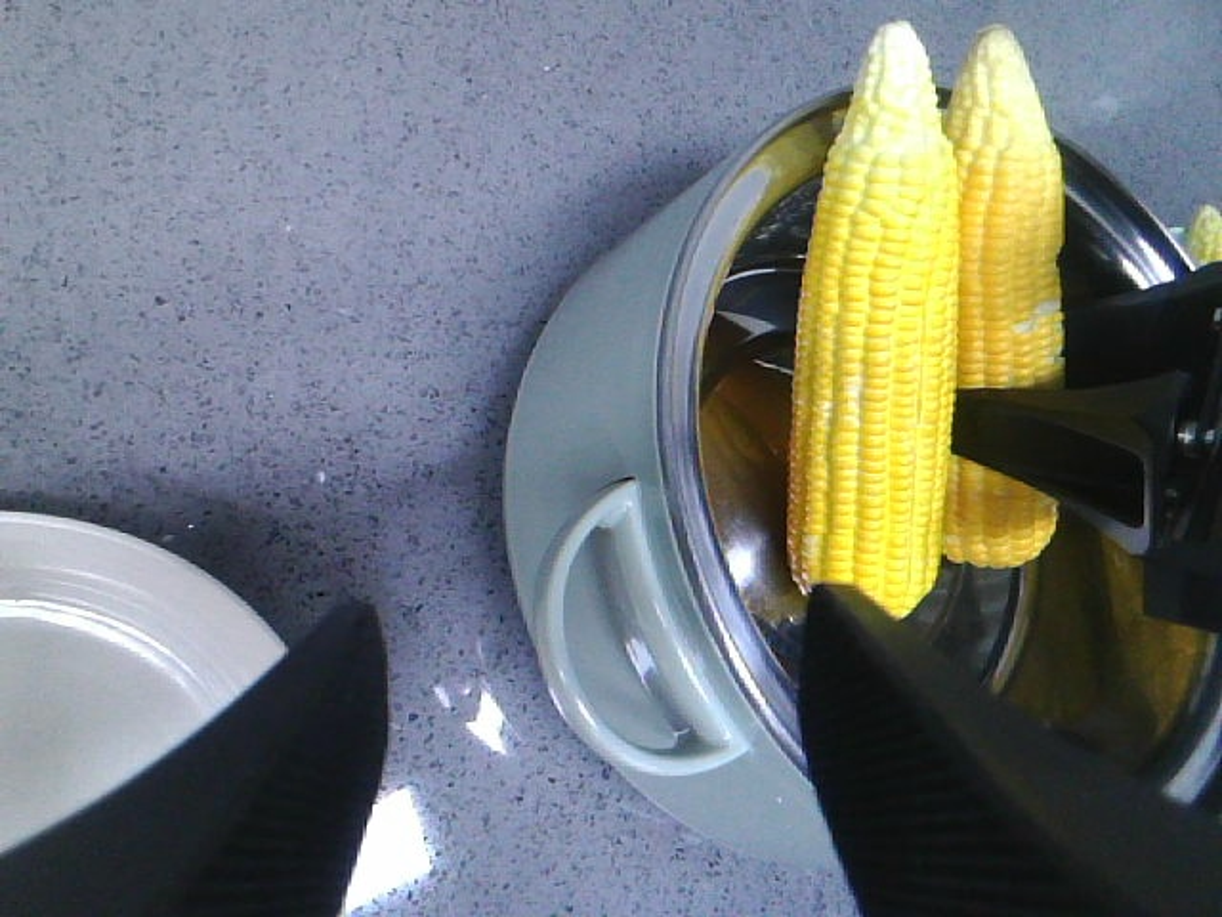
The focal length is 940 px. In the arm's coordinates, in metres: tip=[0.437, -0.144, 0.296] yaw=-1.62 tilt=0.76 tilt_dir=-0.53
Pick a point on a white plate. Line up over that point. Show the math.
White plate: pixel (125, 644)
Going straight down, the gripper lands at: (307, 674)
Gap right in the image ≈ -0.053 m
Gap up in the image ≈ 0.008 m
Image right, in the arm's axes = (cos(yaw), sin(yaw)) = (cos(-1.62), sin(-1.62)) = (-0.049, -0.999)
Image up, in the arm's axes = (-sin(yaw), cos(yaw)) = (0.999, -0.049)
Move = gap right * image right + gap up * image up = -0.053 * (-0.049, -0.999) + 0.008 * (0.999, -0.049) = (0.011, 0.053) m
Goal = tip + move = (0.437, -0.144) + (0.011, 0.053) = (0.448, -0.091) m
Length of the move = sqrt(0.011^2 + 0.053^2) = 0.054 m
Lined up already (within 0.02 m)? 0.054 >= 0.02, so no
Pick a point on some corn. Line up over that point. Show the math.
Corn: pixel (875, 304)
Going straight down, the gripper lands at: (307, 674)
Gap right in the image ≈ 0.124 m
Gap up in the image ≈ 0.100 m
Image right, in the arm's axes = (cos(yaw), sin(yaw)) = (cos(-1.62), sin(-1.62)) = (-0.049, -0.999)
Image up, in the arm's axes = (-sin(yaw), cos(yaw)) = (0.999, -0.049)
Move = gap right * image right + gap up * image up = 0.124 * (-0.049, -0.999) + 0.100 * (0.999, -0.049) = (0.094, -0.129) m
Goal = tip + move = (0.437, -0.144) + (0.094, -0.129) = (0.531, -0.273) m
Length of the move = sqrt(0.094^2 + (-0.129)^2) = 0.160 m
Lined up already (within 0.02 m)? 0.160 >= 0.02, so no
